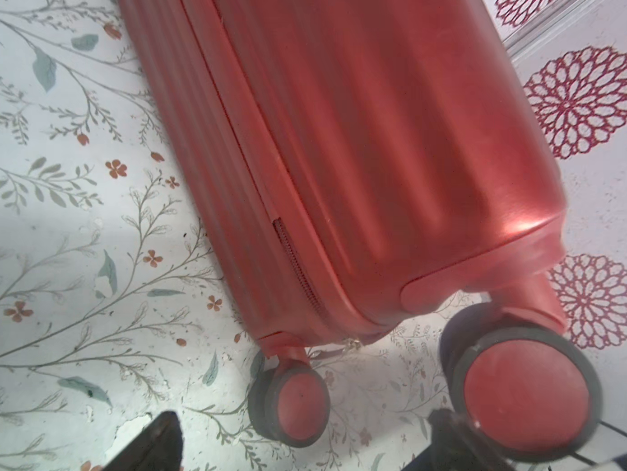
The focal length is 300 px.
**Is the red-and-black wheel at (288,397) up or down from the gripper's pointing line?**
down

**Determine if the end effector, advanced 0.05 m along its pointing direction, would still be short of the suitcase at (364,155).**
yes

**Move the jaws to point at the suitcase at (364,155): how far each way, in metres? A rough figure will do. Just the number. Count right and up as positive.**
(+0.02, +0.06)

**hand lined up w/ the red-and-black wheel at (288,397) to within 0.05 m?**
no

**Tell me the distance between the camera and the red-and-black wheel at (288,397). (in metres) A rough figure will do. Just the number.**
0.23

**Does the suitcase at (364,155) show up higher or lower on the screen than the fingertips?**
higher

